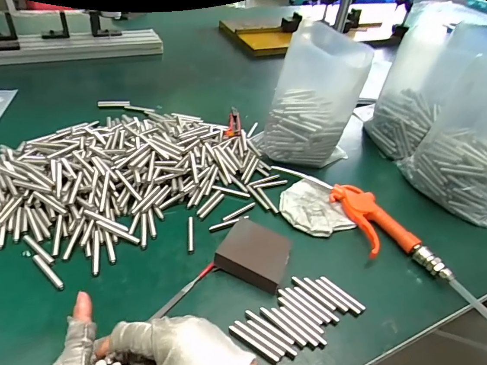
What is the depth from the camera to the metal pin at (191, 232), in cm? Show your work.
Opposite edges: (190, 215), (190, 253)
Physical size parallel to the image plane ≈ 4.9 cm
Size in the image = 253 − 215 = 38 px
Focal length ≈ 340 px
Distance from the camera = focal length × physical size ÷ size in the image = 340 × 4.9 ÷ 38 = 43.8 cm
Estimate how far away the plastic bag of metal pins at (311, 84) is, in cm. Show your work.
Opposite edges: (333, 28), (294, 164)
Physical size parallel to the image plane ≈ 22.7 cm
Size in the image = √((333 − 294)² + (164 − 28)²) = 141 px
Distance from the camera = focal length × physical size ÷ size in the image = 340 × 22.7 ÷ 141 = 54.7 cm
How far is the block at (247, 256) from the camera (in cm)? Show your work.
Opposite edges: (221, 242), (284, 273)
Physical size parallel to the image plane ≈ 8.4 cm
Size in the image = √((284 − 221)² + (273 − 242)²) = 70 px
Distance from the camera = focal length × physical size ÷ size in the image = 340 × 8.4 ÷ 70 = 40.8 cm
